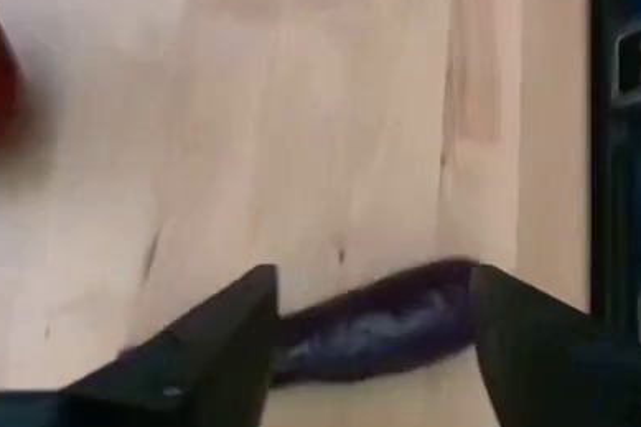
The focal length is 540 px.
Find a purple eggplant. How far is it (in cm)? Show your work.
Location: (381, 322)
Edges: (363, 287), (389, 375)
Span in the image = sqrt((389 - 363)^2 + (375 - 287)^2) = 92 px
Real span ≈ 4.1 cm
Depth = focal length * real span / span in the image = 540 * 4.1 / 92 = 24.1 cm
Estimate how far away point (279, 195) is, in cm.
25.8
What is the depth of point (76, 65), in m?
0.246
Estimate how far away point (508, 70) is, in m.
0.302
